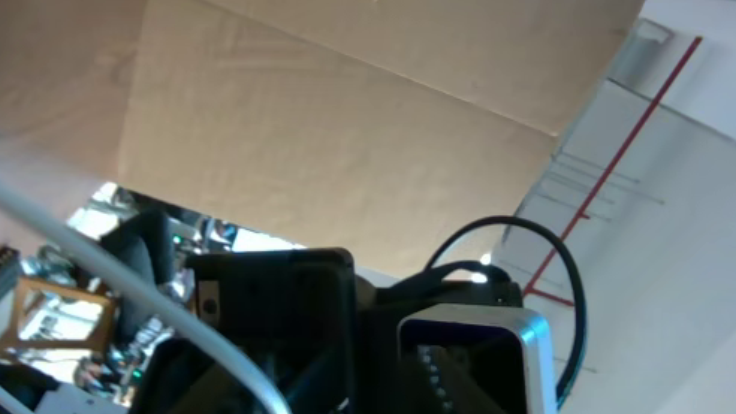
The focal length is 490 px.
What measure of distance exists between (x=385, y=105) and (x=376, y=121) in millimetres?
35

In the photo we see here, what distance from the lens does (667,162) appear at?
2.905 meters

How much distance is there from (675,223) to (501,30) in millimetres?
2424

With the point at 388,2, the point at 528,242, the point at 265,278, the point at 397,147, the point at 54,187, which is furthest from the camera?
the point at 528,242

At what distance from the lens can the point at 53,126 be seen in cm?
63.2

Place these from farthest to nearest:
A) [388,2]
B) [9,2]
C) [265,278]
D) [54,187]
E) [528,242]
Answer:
[528,242] > [388,2] > [54,187] > [9,2] > [265,278]

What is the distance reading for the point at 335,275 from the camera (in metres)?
0.166

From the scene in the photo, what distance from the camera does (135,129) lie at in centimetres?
91.4

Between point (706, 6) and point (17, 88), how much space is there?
1.974 meters

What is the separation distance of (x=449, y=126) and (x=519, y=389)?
794mm

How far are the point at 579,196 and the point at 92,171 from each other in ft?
9.696

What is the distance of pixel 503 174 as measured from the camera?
946 mm

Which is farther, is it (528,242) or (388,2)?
(528,242)

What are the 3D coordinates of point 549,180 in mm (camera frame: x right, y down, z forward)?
(1138, -170, 3133)

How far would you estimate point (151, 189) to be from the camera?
97.4cm

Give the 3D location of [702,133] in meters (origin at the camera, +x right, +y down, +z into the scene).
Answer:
(1.802, -0.397, 2.720)

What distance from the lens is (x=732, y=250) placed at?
7.690 feet

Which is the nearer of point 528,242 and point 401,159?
point 401,159

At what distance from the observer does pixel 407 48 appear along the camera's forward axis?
83.5cm

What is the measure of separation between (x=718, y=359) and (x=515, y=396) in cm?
264.0

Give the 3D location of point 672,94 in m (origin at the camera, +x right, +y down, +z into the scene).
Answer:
(1.725, -0.638, 2.848)

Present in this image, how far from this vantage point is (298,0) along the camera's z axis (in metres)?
0.797

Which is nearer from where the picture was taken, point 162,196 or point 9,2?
point 9,2
